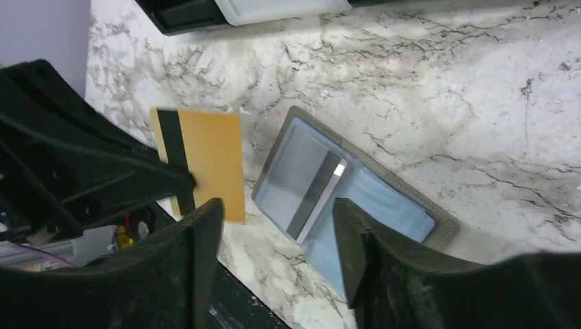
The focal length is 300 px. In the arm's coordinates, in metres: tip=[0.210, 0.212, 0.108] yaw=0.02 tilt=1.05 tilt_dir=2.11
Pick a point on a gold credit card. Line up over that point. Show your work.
Gold credit card: at (199, 137)
Where the gripper would land: (360, 189)
Gap right in the image ≈ -0.055 m
Gap up in the image ≈ 0.035 m
Image right, in the arm's axes = (cos(yaw), sin(yaw)) = (cos(0.02), sin(0.02)) = (1.000, 0.020)
Image up, in the arm's axes = (-sin(yaw), cos(yaw)) = (-0.020, 1.000)
Move = gap right · image right + gap up · image up = -0.055 · (1.000, 0.020) + 0.035 · (-0.020, 1.000) = (-0.056, 0.034) m
Target = tip + move = (0.210, 0.212) + (-0.056, 0.034) = (0.154, 0.246) m
Distance to move = √((-0.056)² + 0.034²) = 0.066 m
Lined up before the move (within 0.02 m)? 0.066 ≥ 0.02, so no
